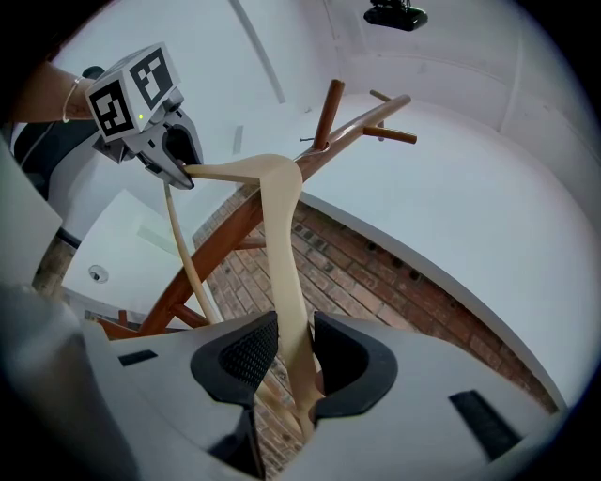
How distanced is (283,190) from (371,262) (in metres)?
0.47

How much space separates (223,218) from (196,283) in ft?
3.11

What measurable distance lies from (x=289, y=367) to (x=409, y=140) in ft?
1.09

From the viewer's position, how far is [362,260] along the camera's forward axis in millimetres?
506

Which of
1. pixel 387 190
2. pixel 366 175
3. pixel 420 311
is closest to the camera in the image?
pixel 420 311

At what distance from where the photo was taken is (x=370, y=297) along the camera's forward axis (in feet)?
1.44

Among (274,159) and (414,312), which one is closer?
(274,159)

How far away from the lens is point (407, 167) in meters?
0.47

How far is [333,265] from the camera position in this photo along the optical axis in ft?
1.76

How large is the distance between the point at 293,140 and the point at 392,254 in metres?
0.95

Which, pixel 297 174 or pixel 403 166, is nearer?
pixel 297 174

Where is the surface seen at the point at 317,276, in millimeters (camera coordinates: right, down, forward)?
(68, 141, 534)

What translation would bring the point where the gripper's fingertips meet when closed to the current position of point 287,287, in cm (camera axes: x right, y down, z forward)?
(-0.3, -1.6, 0.1)

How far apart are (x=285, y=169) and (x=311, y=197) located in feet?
1.52

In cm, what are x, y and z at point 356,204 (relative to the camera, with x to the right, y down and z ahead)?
(19.7, -12.5, 47.0)

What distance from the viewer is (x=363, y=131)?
0.619 ft

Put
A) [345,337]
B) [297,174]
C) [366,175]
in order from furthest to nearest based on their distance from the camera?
[366,175] → [297,174] → [345,337]

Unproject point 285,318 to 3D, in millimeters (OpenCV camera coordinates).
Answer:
(-11, 59, 100)

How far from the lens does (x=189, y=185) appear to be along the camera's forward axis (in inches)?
7.13

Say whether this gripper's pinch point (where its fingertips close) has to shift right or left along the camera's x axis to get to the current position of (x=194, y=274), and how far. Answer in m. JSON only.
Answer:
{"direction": "left", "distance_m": 0.108}

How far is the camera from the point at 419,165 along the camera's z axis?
45.8cm

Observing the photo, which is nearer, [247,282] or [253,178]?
[253,178]

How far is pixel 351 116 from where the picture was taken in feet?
2.67

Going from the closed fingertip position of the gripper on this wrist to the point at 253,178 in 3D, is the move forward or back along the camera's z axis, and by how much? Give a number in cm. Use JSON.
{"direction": "forward", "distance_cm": 3.3}

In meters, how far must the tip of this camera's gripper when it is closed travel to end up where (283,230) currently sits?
0.06

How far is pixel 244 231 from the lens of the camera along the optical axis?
6.16 inches

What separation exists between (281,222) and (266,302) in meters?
0.52
